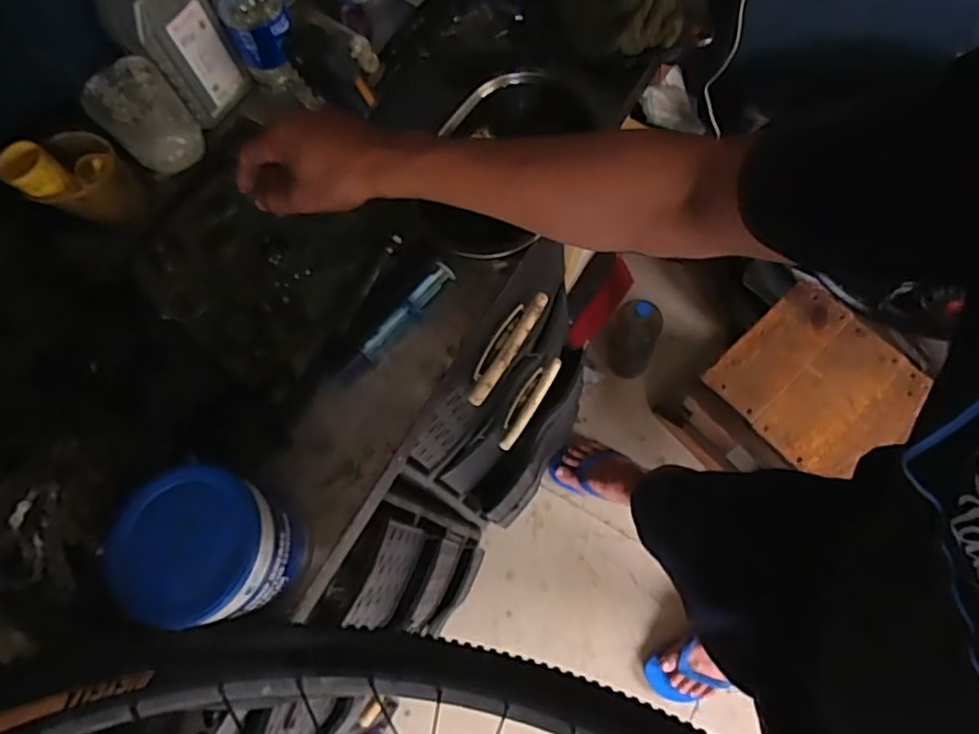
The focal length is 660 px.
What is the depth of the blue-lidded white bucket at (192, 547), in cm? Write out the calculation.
Endpoints: (103, 547), (307, 547)
Real size ≈ 14.7 cm
Size in pixels = 307 − 103 = 204 px
Distance from the camera = focal length × real size ÷ size in pixels = 660 × 14.7 ÷ 204 = 47.6 cm
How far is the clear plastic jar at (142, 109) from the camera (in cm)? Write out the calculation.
Endpoints: (105, 67), (186, 170)
Real size ≈ 12.6 cm
Size in pixels = √((186 − 105)² + (170 − 67)²) = 131 px
Distance from the camera = focal length × real size ÷ size in pixels = 660 × 12.6 ÷ 131 = 63.5 cm
